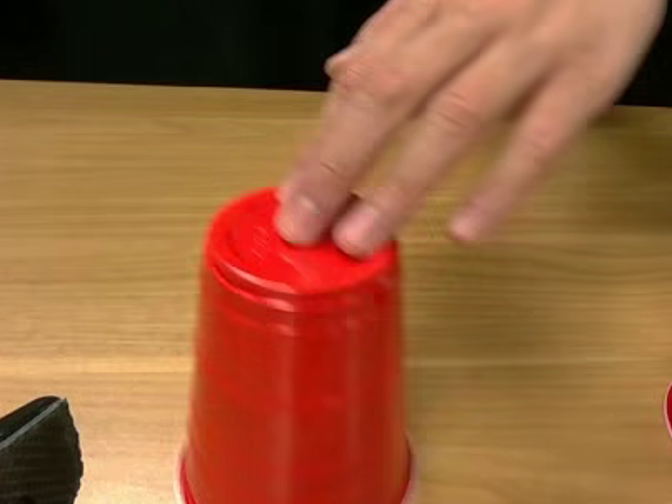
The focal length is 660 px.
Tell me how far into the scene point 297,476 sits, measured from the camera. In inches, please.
8.7in
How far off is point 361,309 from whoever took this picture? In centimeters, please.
20.0cm
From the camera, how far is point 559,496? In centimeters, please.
26.6cm
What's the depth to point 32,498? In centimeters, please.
7.4cm
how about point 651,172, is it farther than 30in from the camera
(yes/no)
no
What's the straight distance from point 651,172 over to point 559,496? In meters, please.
0.339m
